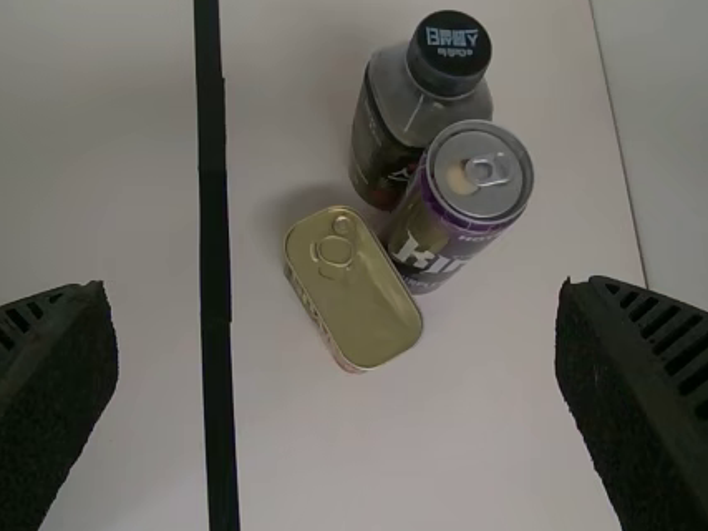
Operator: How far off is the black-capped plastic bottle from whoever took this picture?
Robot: 36 centimeters, roughly.
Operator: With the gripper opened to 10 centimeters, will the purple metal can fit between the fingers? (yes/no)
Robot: Yes.
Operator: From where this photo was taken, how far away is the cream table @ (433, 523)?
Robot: 41 centimeters.
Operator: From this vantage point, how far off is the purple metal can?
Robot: Maybe 33 centimeters.
